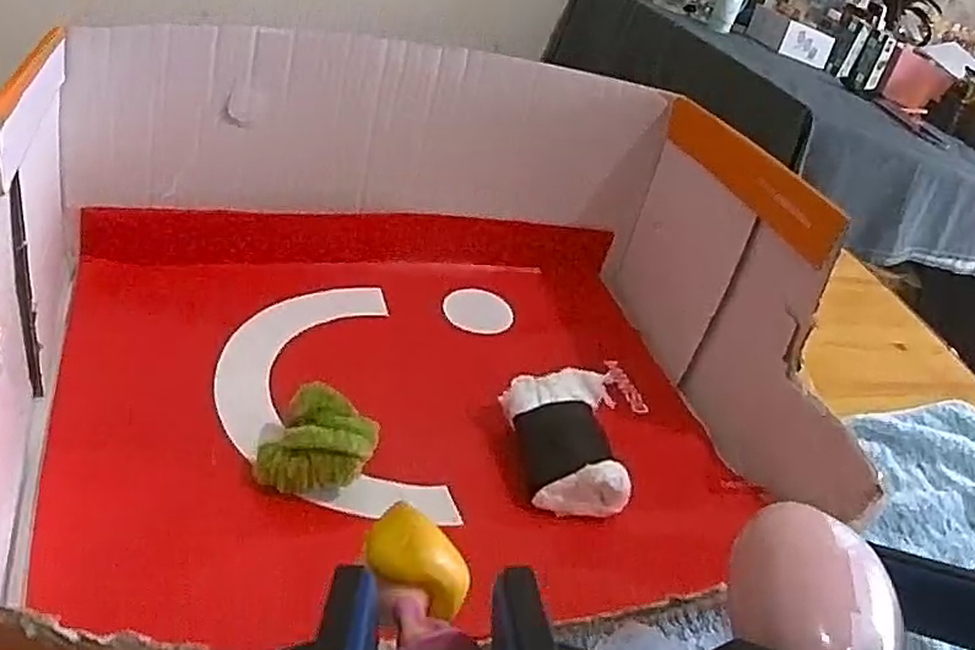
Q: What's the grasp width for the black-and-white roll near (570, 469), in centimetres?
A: The width of the black-and-white roll near (570, 469) is 3.1 cm.
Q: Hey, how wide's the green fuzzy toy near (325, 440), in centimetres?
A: Width-wise, the green fuzzy toy near (325, 440) comes in at 2.7 cm.
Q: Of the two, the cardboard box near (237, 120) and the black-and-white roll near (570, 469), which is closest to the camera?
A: Out of the cardboard box near (237, 120) and the black-and-white roll near (570, 469), closest to the camera is the black-and-white roll.
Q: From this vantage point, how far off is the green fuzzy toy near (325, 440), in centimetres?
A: From the lens, the green fuzzy toy near (325, 440) is about 22.6 cm away.
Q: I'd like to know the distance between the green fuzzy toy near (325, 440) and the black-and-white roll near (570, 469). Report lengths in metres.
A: The distance separating the green fuzzy toy near (325, 440) and the black-and-white roll near (570, 469) is roughly 0.082 m.
